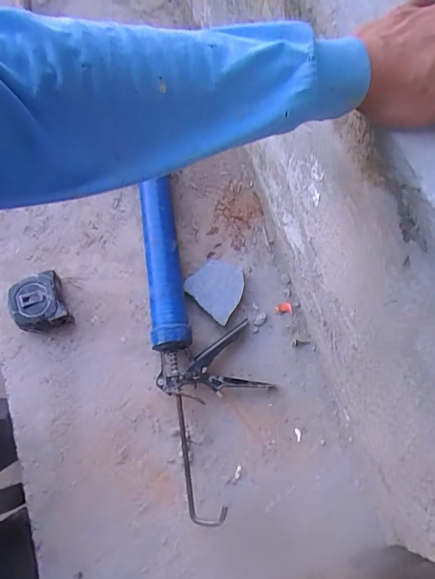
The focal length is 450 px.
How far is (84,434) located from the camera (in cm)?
65.1

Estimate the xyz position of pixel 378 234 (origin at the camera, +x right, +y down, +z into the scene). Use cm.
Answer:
(15.1, -5.2, 42.0)

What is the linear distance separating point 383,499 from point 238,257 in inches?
16.23

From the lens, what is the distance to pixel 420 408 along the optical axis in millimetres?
443

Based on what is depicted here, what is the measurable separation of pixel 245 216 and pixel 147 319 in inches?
9.50

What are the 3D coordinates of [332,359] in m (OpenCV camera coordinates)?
(0.166, 0.101, 0.647)

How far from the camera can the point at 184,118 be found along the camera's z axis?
30.0 centimetres

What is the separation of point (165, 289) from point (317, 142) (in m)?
0.302

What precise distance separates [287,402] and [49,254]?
1.473 ft

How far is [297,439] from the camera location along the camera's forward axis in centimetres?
65.5

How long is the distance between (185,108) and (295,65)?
0.261ft

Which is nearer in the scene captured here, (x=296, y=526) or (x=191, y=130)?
(x=191, y=130)

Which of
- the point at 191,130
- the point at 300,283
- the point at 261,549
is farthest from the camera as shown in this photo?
the point at 300,283

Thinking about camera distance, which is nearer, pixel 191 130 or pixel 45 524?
pixel 191 130

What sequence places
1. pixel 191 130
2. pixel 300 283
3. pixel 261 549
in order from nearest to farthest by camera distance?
pixel 191 130, pixel 261 549, pixel 300 283

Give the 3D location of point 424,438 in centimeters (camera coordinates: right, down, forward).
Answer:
(21.1, 15.2, 45.4)

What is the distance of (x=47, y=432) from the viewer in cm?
65.1

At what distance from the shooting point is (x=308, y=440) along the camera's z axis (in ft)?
2.148

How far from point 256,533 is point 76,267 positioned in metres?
0.481

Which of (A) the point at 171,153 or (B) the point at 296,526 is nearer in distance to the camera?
(A) the point at 171,153

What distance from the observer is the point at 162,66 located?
0.288 m

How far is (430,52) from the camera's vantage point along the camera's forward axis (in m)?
0.323

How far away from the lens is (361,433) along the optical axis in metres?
0.616
